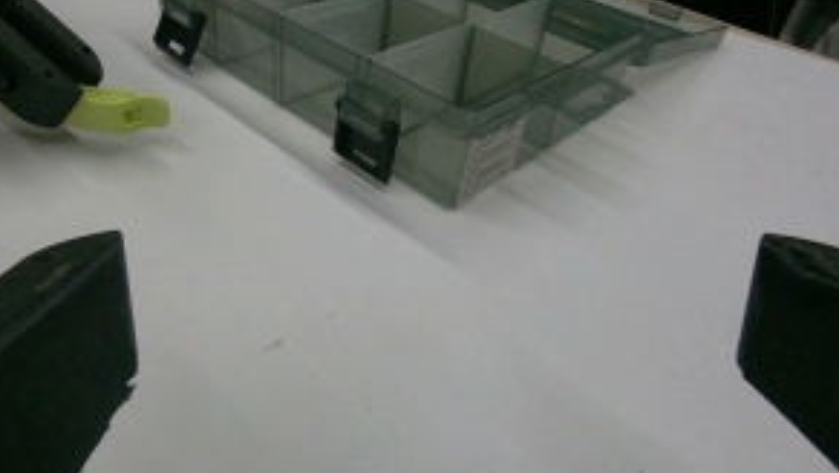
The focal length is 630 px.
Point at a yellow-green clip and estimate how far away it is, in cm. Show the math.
Location: (113, 108)
Edges: (74, 106), (169, 117)
Size in the image = √((169 - 74)² + (117 - 106)²) = 96 px
Real size ≈ 3.2 cm
Depth = focal length × real size / size in the image = 630 × 3.2 / 96 = 21.0 cm
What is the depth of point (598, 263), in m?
0.21
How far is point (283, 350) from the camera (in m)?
0.17
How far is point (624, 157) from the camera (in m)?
0.27
